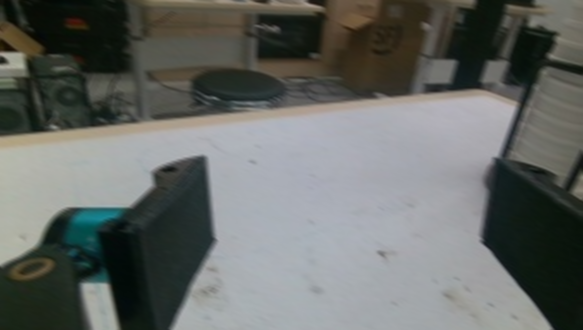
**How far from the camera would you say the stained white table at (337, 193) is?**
Around 0.322 m.

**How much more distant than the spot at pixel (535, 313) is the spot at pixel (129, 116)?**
Around 1.666 m.

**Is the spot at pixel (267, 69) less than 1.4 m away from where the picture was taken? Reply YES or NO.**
NO.

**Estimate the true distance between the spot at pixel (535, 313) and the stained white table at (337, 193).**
Around 0.166 m.

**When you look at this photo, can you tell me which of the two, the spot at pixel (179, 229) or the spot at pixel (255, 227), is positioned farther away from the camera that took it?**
The spot at pixel (255, 227).

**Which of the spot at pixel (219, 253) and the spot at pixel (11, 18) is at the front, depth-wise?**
The spot at pixel (219, 253).

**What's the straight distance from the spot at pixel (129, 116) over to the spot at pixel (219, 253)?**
Around 1.825 m.

